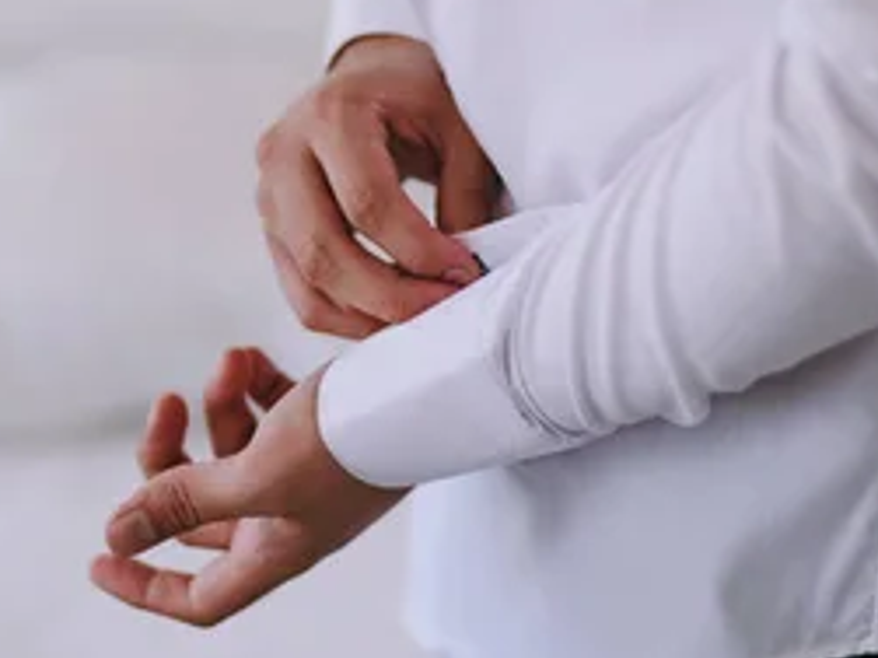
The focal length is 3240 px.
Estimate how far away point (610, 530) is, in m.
1.407
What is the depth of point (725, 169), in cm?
126.2
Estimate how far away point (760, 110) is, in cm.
124.8
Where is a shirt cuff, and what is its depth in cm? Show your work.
Position in the image: (435, 386)
Edges: (365, 481), (561, 211)
Size in pixels = √((561 − 365)² + (481 − 211)²) = 334 px
Actual size ≈ 14.1 cm
Distance = focal length × actual size / size in pixels = 3240 × 14.1 / 334 = 136.8 cm
